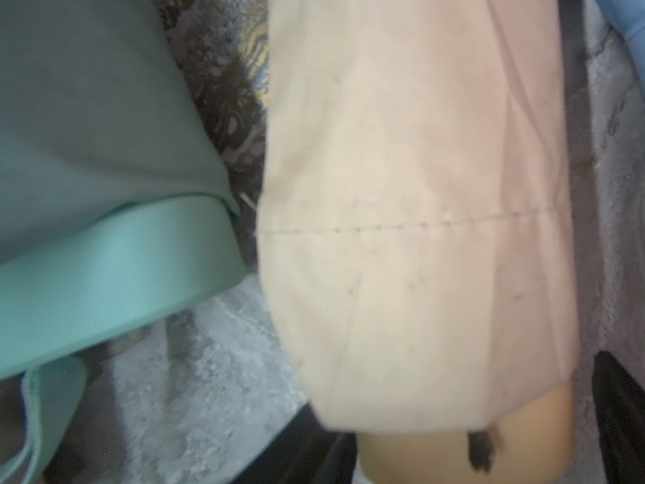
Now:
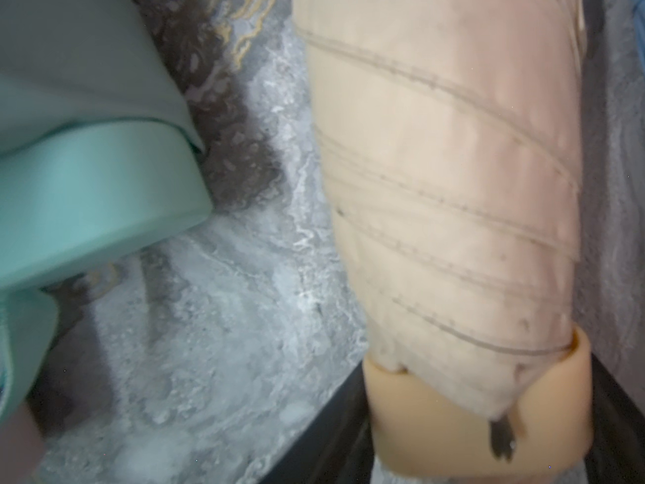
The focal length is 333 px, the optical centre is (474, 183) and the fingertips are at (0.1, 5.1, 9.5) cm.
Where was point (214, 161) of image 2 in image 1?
[245, 221]
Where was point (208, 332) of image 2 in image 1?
[228, 392]
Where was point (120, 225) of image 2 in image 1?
[163, 303]
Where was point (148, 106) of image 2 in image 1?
[194, 180]
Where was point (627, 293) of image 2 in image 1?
[643, 361]
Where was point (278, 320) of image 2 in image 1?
[299, 380]
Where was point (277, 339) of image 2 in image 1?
[297, 400]
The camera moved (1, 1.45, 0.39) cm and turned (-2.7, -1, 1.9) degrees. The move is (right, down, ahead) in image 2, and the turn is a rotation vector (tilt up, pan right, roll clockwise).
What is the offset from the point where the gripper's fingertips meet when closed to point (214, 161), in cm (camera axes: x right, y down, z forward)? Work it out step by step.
Same point in image 1: (245, 221)
Lens distortion: small, but non-square pixels can throw off triangulation
Depth ≈ 10.1 cm
Right of the camera = (x − centre x) × depth ÷ focal length = (214 − 474) × 10.1 ÷ 333 = -7.9 cm
Down from the camera = (y − centre y) × depth ÷ focal length = (161 − 183) × 10.1 ÷ 333 = -0.7 cm
Offset = (right, down, depth) − fingertips = (-7.9, -0.7, 10.1) − (0.1, 5.1, 9.5) = (-8.0, -5.8, 0.6) cm
If I closed now, would that point be between the fingertips? no
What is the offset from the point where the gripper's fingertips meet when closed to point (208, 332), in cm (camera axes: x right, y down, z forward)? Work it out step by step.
Same point in image 1: (228, 392)
Lens distortion: small, but non-square pixels can throw off triangulation
Depth ≈ 10.4 cm
Right of the camera ≈ -8.3 cm
Down from the camera ≈ 4.4 cm
Offset = (right, down, depth) − fingertips = (-8.3, 4.4, 10.4) − (0.1, 5.1, 9.5) = (-8.4, -0.7, 0.9) cm
If I closed now, would that point be between the fingertips? no
